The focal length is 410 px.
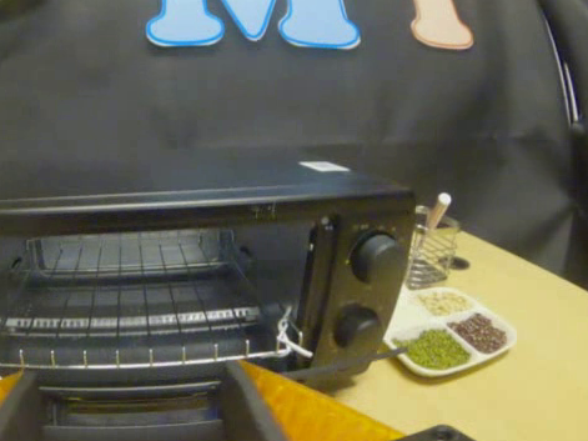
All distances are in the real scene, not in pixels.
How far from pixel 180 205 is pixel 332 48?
1.682 feet

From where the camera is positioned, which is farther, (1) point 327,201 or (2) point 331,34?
(2) point 331,34

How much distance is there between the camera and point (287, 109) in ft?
1.948

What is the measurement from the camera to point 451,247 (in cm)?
53.9

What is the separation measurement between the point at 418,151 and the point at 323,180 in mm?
484

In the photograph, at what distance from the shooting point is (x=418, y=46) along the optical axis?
682 millimetres

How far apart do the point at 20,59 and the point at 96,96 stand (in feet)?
0.432

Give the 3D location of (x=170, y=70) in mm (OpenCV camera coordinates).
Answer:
(-162, -243, 513)

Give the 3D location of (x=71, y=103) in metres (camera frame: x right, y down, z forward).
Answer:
(-0.297, -0.189, 0.466)

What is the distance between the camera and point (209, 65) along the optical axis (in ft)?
1.750

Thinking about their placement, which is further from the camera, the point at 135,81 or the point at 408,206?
the point at 135,81

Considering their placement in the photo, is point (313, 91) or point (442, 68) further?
point (442, 68)

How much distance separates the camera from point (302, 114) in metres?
0.605

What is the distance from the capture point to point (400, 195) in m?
0.281

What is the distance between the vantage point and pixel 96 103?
481 mm

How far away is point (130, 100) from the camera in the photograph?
19.68 inches

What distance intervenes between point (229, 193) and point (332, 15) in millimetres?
526

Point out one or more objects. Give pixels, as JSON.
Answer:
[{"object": "wire rack", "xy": [124, 317]}, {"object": "small wire cup", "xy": [431, 250]}, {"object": "electric oven", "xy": [157, 280]}, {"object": "table", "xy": [567, 390]}]
